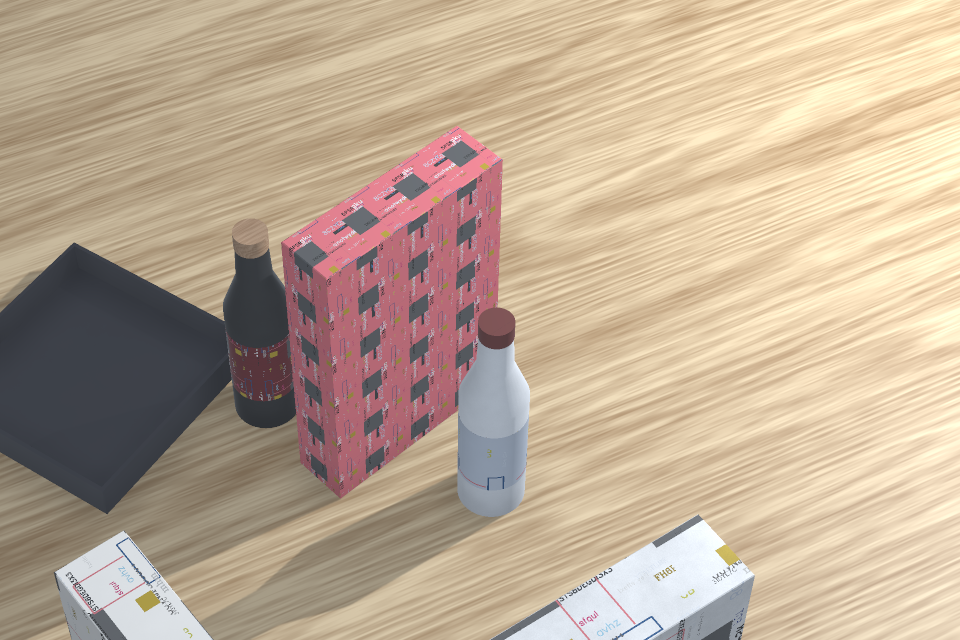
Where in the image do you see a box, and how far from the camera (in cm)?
(391, 306), 165.4 cm

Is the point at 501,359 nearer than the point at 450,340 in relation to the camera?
Yes

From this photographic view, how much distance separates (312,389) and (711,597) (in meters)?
0.391

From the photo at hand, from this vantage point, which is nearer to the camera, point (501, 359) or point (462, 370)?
point (501, 359)

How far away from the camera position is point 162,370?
6.138ft

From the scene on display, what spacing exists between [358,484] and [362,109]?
1.575 ft

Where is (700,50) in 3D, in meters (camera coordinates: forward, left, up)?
(2.170, -0.237, 0.290)

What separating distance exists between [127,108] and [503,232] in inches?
16.74

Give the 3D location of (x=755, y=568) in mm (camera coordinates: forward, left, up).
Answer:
(1744, -238, -215)

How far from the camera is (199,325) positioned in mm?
1894

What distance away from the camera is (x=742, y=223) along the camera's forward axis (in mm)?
2007

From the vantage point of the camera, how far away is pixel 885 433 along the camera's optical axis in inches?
72.47

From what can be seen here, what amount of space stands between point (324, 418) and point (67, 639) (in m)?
0.282

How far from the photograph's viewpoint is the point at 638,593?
1.525 meters

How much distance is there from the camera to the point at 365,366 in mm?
1680

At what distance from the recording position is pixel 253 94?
2115 mm

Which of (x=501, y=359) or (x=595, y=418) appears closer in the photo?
(x=501, y=359)

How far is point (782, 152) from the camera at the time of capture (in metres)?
2.072
